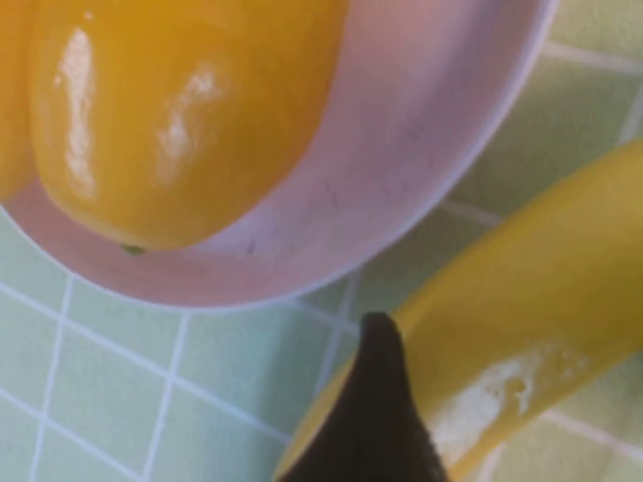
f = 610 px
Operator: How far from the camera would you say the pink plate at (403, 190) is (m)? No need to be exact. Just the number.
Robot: 0.15
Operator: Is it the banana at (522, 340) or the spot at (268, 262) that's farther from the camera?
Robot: spot at (268, 262)
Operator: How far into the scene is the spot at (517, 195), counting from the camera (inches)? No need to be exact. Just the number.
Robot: 6
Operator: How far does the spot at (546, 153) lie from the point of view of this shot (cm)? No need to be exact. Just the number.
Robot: 14
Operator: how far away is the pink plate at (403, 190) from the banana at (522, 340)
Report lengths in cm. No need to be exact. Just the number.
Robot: 5
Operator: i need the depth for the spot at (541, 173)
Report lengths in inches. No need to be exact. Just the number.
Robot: 6
